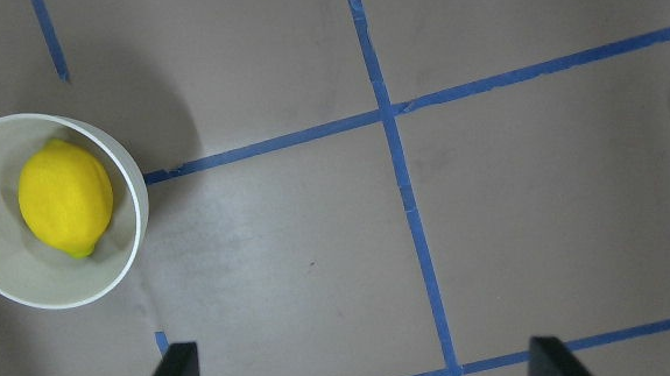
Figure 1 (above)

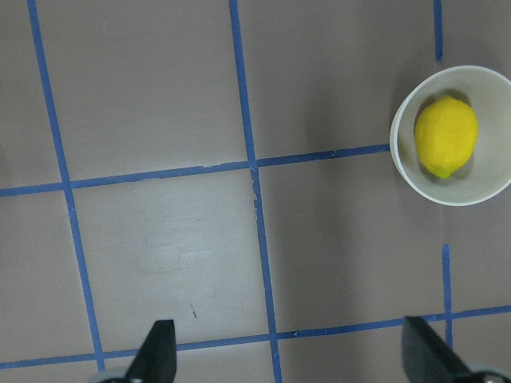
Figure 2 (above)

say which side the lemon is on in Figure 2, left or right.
right
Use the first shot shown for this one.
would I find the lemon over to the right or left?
left
